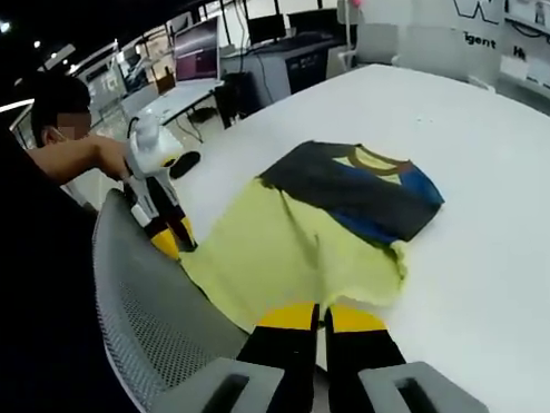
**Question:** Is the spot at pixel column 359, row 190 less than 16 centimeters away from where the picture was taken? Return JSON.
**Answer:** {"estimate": false}

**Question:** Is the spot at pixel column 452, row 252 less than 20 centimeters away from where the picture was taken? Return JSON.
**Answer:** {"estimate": false}

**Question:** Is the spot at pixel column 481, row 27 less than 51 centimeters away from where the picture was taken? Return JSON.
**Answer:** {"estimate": false}

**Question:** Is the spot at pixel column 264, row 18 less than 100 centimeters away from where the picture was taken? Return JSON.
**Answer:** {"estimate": false}

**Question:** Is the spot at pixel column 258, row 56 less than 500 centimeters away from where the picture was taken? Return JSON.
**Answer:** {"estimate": true}

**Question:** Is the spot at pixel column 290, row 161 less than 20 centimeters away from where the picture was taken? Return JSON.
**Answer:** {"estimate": false}

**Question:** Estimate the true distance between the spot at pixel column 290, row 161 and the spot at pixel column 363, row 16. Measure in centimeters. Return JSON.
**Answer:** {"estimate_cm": 261.1}

